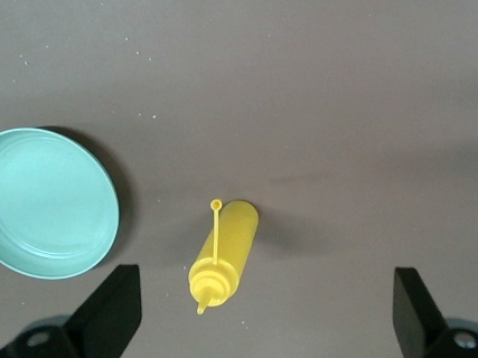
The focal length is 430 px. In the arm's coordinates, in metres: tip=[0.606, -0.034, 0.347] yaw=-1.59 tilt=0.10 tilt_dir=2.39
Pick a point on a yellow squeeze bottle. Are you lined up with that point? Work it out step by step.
Yellow squeeze bottle: at (214, 274)
Going straight down, the gripper lands at: (308, 113)
Gap right in the picture ≈ -0.047 m
Gap up in the picture ≈ -0.050 m
Picture right, in the arm's axes = (cos(yaw), sin(yaw)) = (cos(-1.59), sin(-1.59)) = (-0.019, -1.000)
Picture up, in the arm's axes = (-sin(yaw), cos(yaw)) = (1.000, -0.019)
Move = gap right × picture right + gap up × picture up = -0.047 × (-0.019, -1.000) + (-0.050) × (1.000, -0.019) = (-0.049, 0.048) m
New position = tip + move = (0.606, -0.034) + (-0.049, 0.048) = (0.557, 0.014) m
Distance to move = √((-0.049)² + 0.048²) = 0.069 m
Lined up (within 0.02 m)? 0.069 ≥ 0.02, so no
